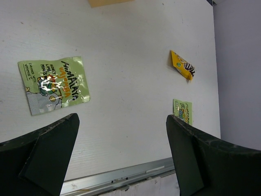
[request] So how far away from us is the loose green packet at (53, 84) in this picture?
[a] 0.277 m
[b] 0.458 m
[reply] a
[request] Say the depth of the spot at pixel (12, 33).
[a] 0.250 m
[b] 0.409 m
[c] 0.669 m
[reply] a
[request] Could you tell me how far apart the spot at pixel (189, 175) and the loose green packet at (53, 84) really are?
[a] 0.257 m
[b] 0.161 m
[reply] a
